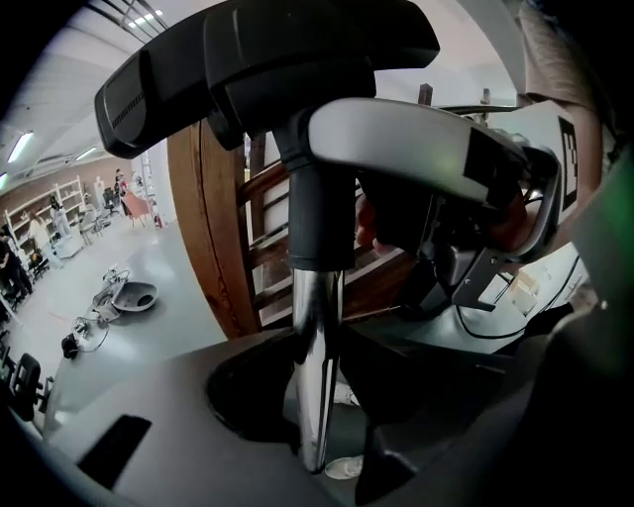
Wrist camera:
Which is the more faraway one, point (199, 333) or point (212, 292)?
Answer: point (199, 333)
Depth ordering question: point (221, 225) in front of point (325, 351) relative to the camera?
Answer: no
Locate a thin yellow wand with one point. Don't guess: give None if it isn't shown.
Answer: None
